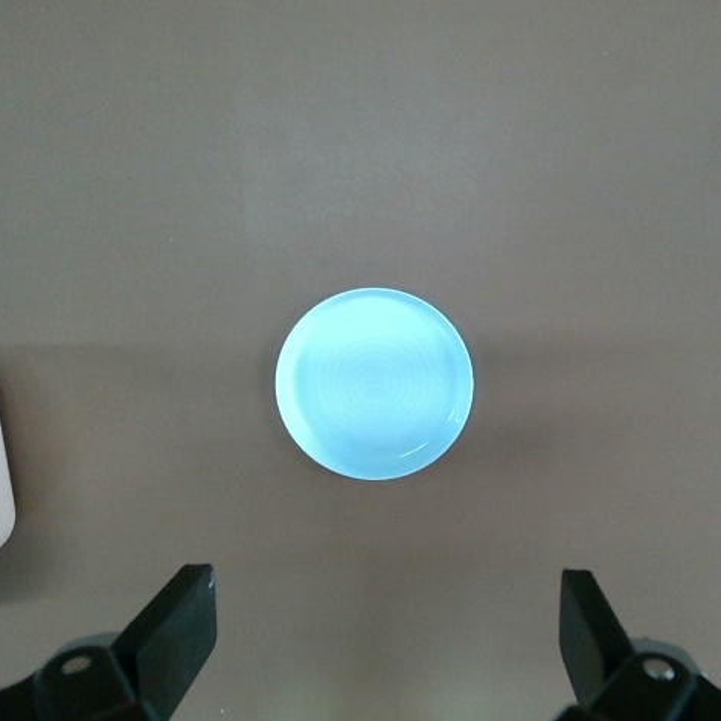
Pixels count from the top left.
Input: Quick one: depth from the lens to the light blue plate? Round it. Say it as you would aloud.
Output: Twenty-two inches
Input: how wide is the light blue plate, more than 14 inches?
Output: No
